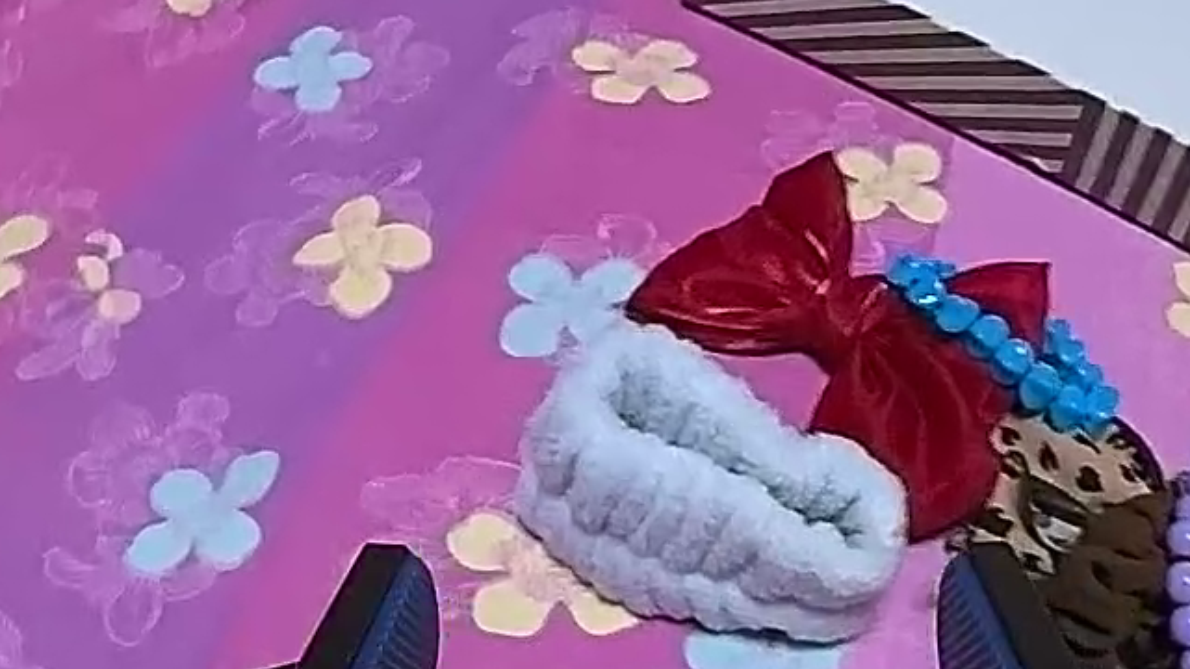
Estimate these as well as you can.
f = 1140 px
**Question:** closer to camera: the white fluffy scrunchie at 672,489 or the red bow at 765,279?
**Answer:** The white fluffy scrunchie is in front.

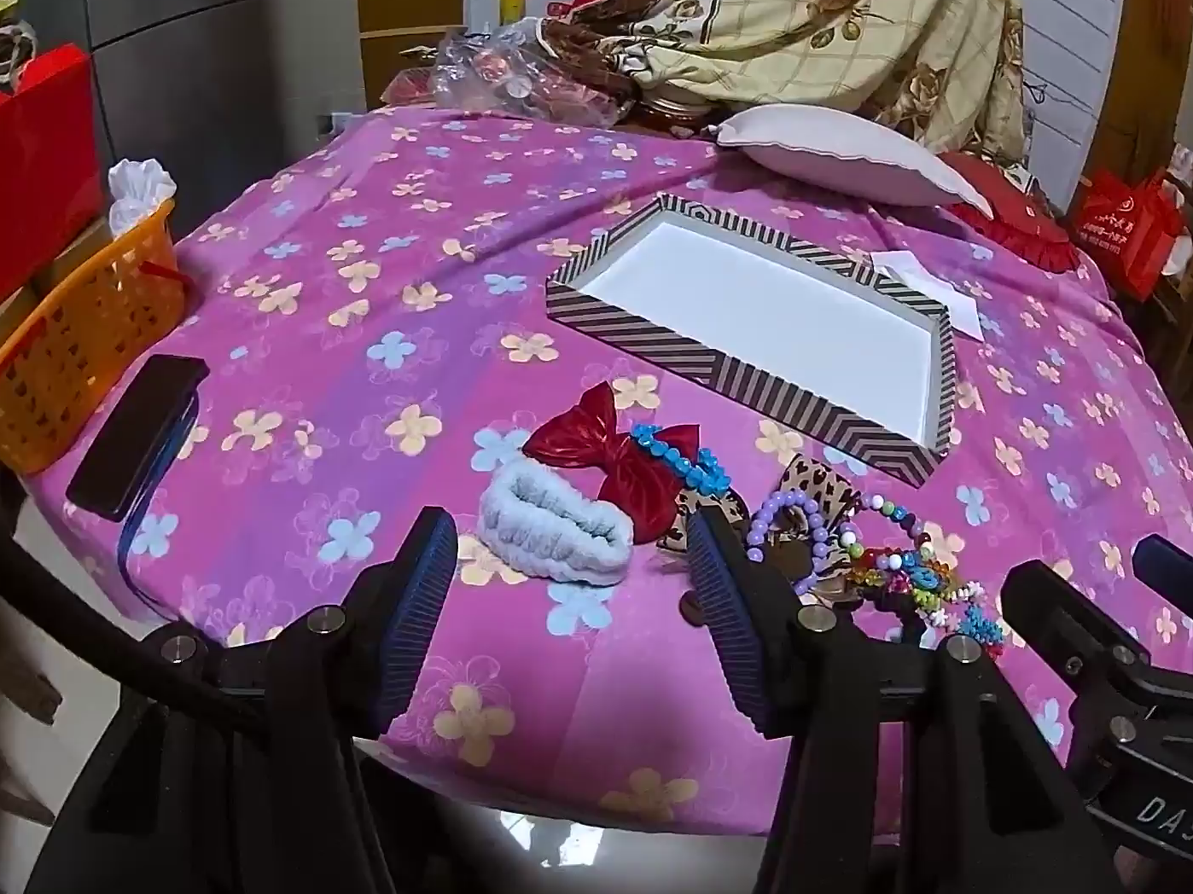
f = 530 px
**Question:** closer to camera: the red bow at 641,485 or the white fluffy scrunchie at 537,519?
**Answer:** The white fluffy scrunchie is in front.

